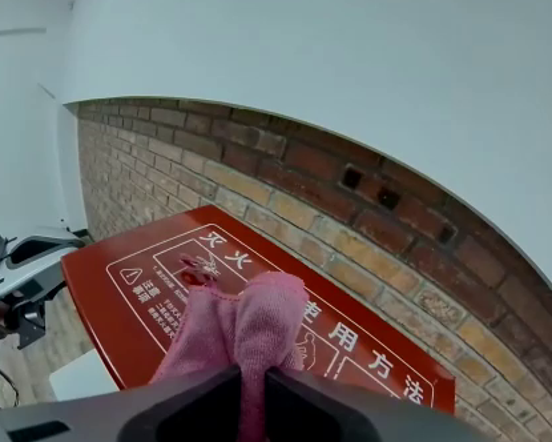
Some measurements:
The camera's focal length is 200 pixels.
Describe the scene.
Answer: A gripper holds a pink cloth over a red box with white Chinese writing on its top. Behind the box is a brick wall with white surfaces above and to the left. Part of a grey and black machine is visible at the left edge.
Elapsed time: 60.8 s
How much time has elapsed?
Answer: 60.8 seconds
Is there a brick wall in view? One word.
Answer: Yes
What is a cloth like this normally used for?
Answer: It is normally used for wiping and cleaning surfaces.
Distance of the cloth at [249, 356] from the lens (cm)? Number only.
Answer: 8.6
